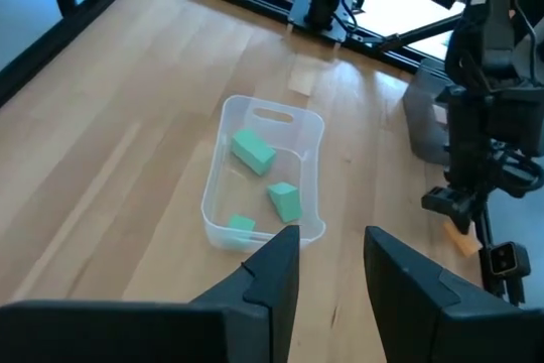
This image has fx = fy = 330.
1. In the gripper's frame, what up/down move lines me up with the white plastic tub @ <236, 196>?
113 millimetres down
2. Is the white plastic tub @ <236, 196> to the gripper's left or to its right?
Left
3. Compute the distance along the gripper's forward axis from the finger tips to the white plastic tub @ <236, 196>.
Roughly 323 millimetres
